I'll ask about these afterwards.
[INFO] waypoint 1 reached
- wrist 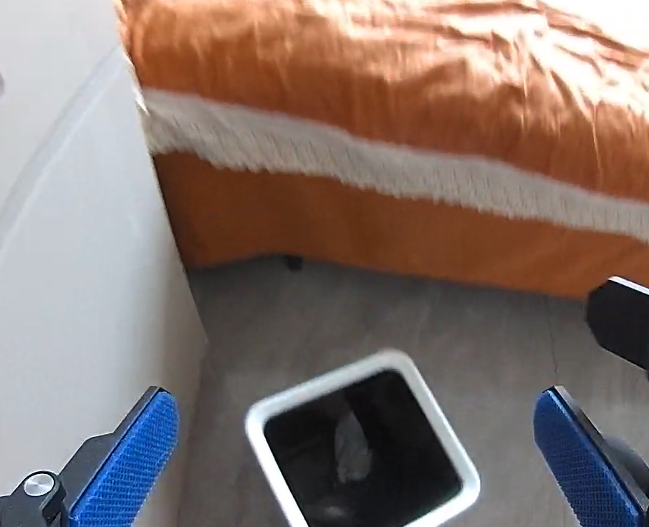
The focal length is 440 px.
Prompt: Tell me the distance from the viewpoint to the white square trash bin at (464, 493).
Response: 41.5cm or so.

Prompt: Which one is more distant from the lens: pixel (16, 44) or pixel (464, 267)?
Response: Pixel (464, 267), by depth.

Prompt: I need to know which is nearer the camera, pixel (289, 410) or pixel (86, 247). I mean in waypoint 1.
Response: Pixel (86, 247) is closer.

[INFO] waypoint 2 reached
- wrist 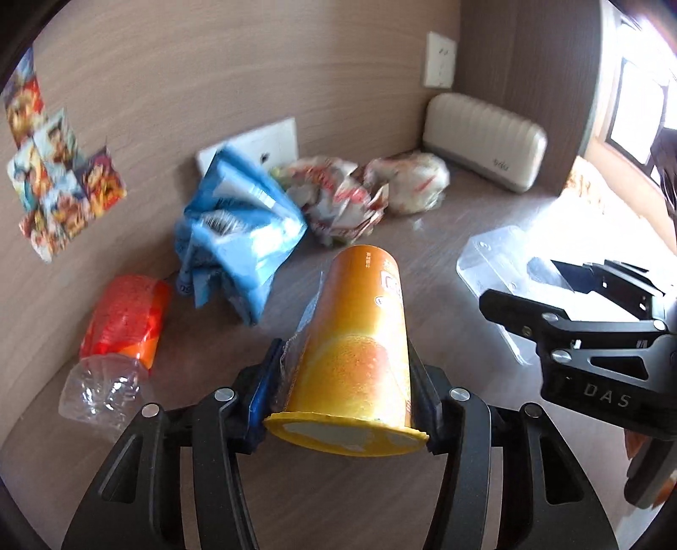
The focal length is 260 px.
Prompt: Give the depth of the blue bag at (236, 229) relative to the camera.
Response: Estimated at 13.2cm.

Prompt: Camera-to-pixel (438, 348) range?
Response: Somewhere near 14.7cm.

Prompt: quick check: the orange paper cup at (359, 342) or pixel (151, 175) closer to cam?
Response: It looks like the orange paper cup at (359, 342) is nearer.

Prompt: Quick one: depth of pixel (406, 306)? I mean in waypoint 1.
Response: The depth is 87.9cm.

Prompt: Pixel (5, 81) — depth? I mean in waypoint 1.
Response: The depth is 15.5cm.

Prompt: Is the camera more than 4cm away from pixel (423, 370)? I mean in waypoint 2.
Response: Yes.

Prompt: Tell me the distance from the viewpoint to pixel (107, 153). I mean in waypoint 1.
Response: 28.3cm.

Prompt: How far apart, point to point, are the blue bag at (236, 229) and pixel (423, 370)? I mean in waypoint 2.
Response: About 11.4cm.

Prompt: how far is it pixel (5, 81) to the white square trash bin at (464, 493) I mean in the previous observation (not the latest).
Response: That's roughly 52.0cm.

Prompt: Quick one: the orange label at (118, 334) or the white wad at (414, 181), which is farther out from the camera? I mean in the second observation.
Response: It's the white wad.

